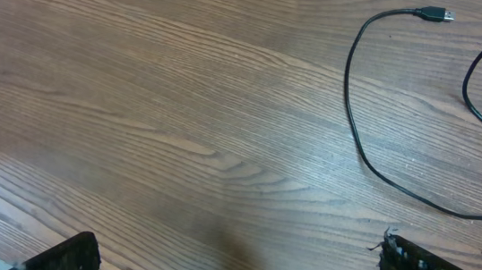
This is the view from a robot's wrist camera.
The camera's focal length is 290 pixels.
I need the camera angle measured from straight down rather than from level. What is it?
12°
